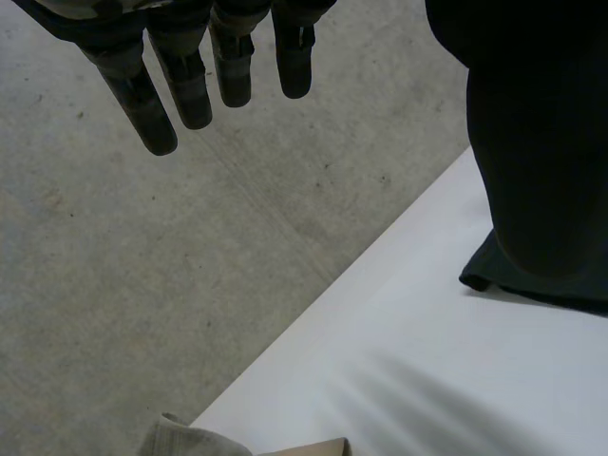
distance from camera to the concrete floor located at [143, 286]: 23.7 in
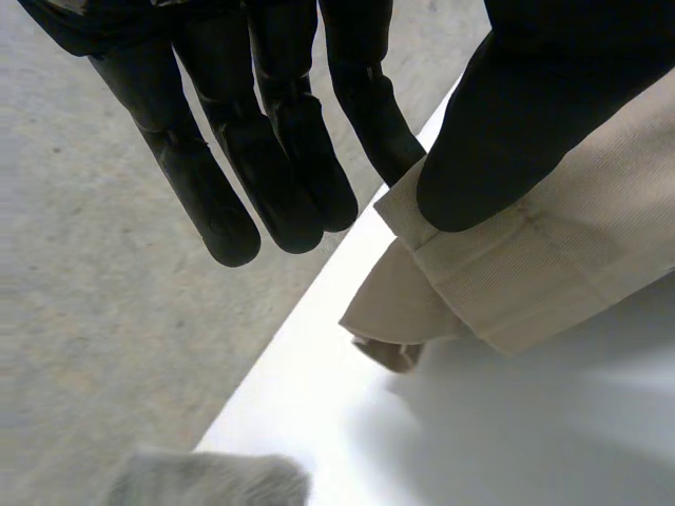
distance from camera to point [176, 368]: 18.6 in
